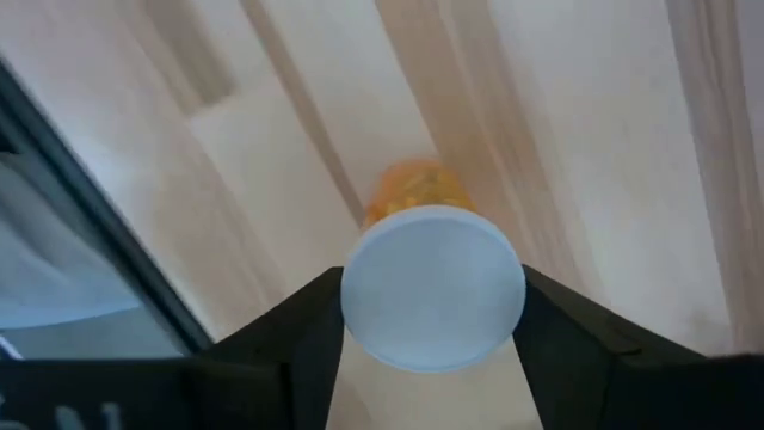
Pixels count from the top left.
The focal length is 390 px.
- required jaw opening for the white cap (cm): 4.3
